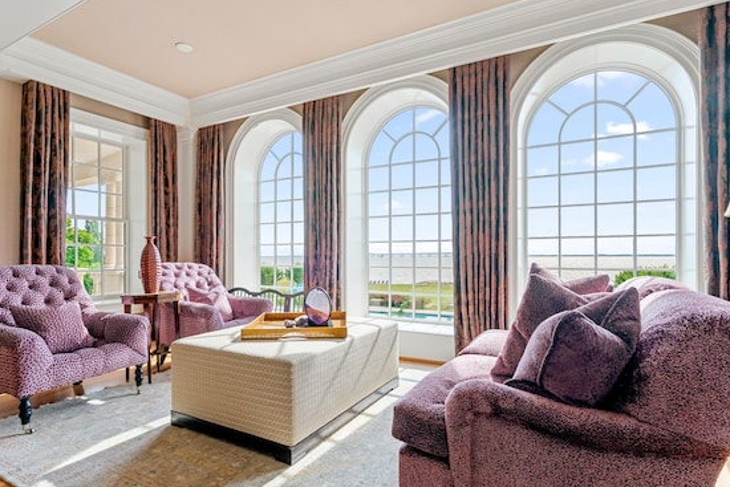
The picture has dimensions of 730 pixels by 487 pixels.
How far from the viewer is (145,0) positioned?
321cm

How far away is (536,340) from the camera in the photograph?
1.43 m

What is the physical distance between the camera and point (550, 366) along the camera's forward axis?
4.18 feet

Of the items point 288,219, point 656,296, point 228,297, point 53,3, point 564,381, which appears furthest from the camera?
point 288,219

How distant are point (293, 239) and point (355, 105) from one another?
1869 millimetres

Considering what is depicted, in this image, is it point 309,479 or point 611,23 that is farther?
point 611,23

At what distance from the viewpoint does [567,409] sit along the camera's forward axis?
3.98 feet

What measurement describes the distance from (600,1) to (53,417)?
15.5ft

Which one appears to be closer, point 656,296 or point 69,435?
point 656,296

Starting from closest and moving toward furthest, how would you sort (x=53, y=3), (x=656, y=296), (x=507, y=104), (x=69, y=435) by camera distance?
(x=656, y=296), (x=69, y=435), (x=53, y=3), (x=507, y=104)

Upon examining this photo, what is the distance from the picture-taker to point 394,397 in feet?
9.46

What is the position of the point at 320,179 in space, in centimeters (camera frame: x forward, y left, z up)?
(448, 48, 69)

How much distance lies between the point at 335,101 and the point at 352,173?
783mm

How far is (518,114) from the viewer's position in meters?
3.54

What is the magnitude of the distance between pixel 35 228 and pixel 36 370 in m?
2.22

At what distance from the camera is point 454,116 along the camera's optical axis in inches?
148

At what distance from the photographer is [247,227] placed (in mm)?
5550

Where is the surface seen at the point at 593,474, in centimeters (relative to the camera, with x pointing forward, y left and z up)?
(117, -66, -66)

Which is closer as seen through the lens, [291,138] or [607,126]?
[607,126]

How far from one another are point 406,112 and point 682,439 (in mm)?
4044

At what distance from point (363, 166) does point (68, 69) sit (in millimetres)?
3117

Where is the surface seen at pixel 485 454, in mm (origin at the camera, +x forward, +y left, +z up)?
(1303, -384, -674)

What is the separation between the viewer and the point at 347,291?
173 inches
